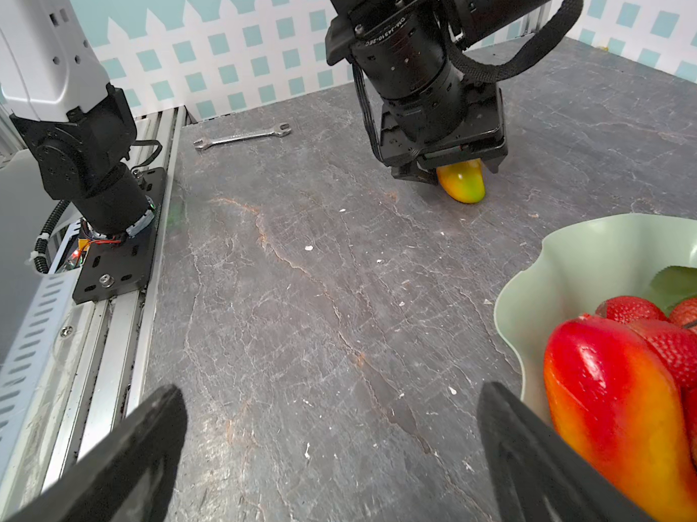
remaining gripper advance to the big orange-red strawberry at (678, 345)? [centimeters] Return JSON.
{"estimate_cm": 5.6}
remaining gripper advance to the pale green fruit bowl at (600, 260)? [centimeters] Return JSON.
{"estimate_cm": 13.3}
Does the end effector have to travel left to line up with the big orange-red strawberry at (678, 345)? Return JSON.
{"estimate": false}
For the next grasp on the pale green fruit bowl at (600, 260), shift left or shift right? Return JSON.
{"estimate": "right"}
